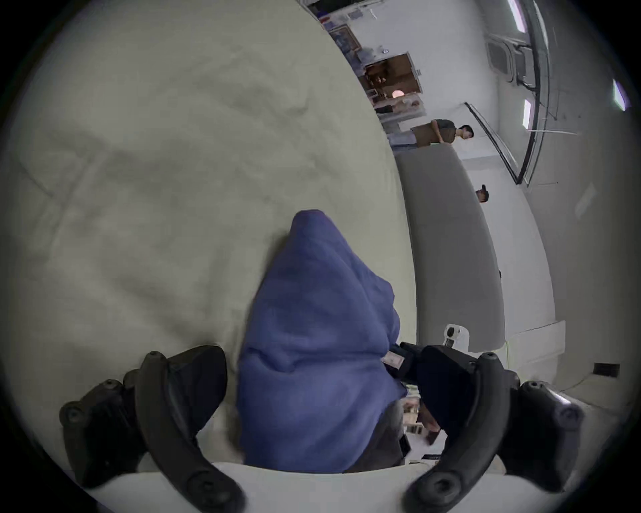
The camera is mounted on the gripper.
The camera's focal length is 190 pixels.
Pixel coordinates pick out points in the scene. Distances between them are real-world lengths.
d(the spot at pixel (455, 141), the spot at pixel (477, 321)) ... 8710 millimetres
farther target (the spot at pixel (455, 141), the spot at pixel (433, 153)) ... the spot at pixel (455, 141)
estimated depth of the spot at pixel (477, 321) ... 693 millimetres
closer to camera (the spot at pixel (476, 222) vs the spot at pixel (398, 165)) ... the spot at pixel (476, 222)
